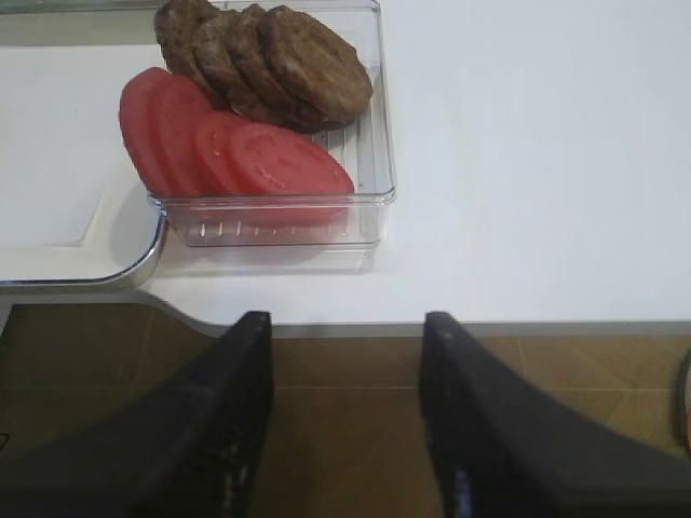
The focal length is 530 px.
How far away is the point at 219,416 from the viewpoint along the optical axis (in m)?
0.078

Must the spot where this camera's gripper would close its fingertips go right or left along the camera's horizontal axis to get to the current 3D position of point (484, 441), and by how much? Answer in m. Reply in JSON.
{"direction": "right", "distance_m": 0.019}

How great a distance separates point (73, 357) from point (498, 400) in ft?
4.149

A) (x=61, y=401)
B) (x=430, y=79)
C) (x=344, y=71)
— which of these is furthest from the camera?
(x=61, y=401)

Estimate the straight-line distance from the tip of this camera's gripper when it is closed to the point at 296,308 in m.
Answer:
0.178

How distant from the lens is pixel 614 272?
12.26 inches

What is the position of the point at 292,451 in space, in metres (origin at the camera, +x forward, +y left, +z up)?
(1.055, 0.113, -0.417)

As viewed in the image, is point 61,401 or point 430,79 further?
point 61,401

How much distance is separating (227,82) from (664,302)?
28.9 centimetres

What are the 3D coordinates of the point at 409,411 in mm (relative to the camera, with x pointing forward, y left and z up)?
(1097, -127, -351)

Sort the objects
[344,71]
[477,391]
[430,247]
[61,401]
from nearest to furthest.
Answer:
[477,391]
[430,247]
[344,71]
[61,401]

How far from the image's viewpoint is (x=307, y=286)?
1.004 ft

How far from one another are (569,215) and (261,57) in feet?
0.719

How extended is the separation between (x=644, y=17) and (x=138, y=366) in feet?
3.565

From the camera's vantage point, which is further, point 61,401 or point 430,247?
point 61,401

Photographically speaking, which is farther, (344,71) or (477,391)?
(344,71)

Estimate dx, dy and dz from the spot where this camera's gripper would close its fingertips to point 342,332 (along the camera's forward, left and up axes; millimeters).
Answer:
(176, 3, -26)

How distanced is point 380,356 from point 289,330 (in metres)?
0.898

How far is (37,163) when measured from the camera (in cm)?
36.0

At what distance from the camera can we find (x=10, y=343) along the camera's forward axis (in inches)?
46.46

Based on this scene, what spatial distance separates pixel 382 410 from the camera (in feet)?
3.601

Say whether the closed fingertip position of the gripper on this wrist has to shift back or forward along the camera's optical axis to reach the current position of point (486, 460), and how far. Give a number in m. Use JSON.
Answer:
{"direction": "back", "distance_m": 0.051}

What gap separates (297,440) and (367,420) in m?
0.148

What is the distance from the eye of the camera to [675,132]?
380 mm

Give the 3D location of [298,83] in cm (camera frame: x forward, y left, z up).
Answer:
(33.0, 3.1, 9.9)

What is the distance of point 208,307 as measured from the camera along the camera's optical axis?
29.8cm

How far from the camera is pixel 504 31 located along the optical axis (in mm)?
451
